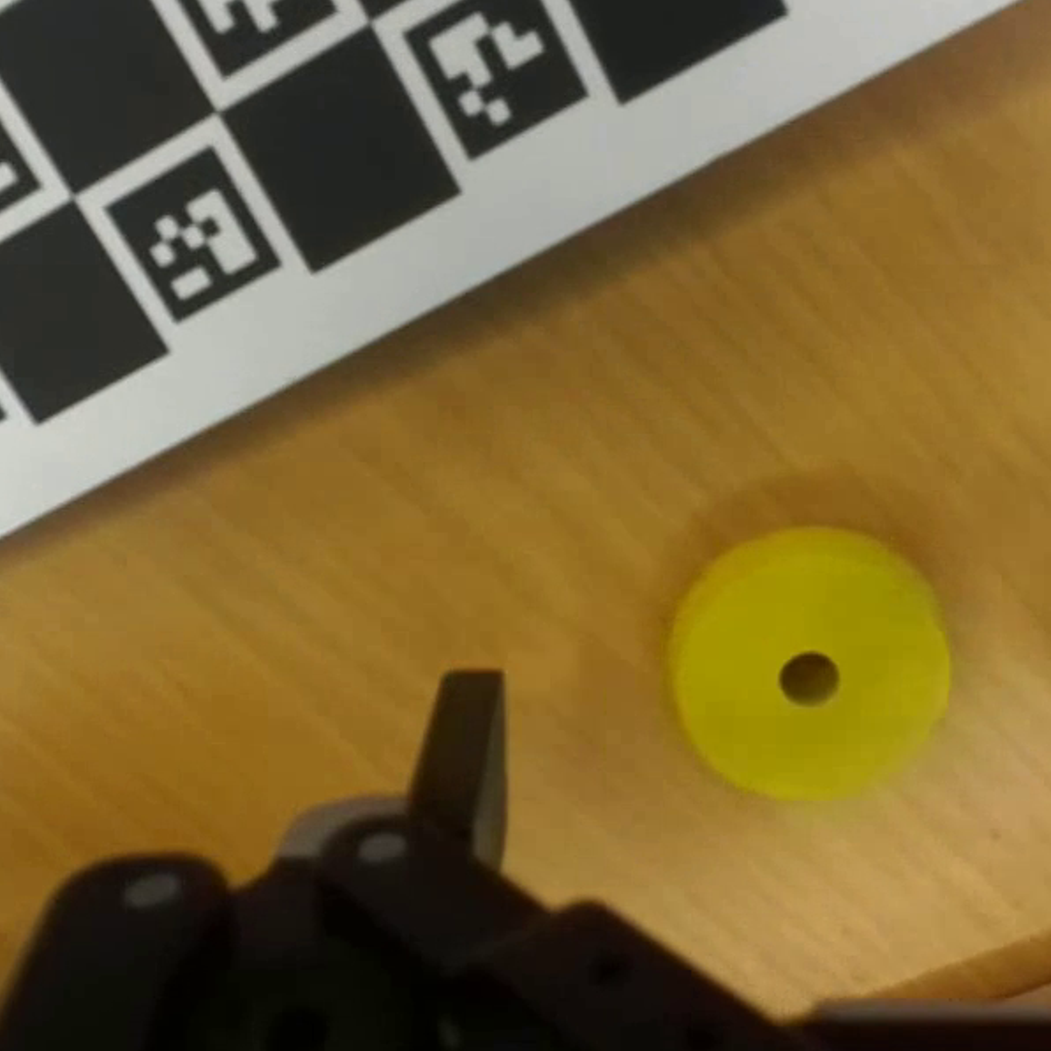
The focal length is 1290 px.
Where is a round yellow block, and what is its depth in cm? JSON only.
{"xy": [806, 635], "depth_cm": 16.2}
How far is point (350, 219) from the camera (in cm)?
15.0
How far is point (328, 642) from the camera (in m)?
0.175
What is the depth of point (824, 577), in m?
0.160
